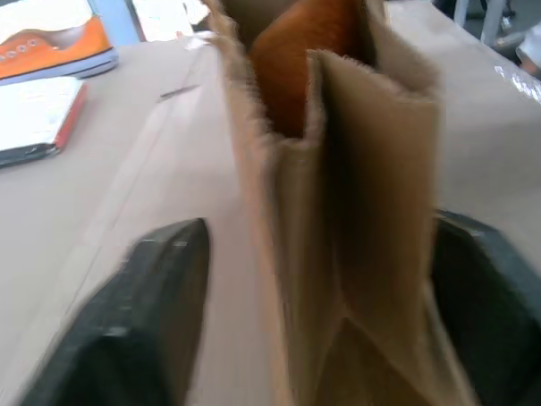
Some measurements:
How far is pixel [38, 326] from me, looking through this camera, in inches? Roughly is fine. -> 8 inches
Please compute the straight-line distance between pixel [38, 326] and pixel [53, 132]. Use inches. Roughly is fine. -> 10 inches
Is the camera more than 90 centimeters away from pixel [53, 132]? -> no
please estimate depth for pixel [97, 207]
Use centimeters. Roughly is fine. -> 29 centimeters
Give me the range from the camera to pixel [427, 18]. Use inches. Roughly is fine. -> 22 inches
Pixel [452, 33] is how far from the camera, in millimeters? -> 482 millimeters
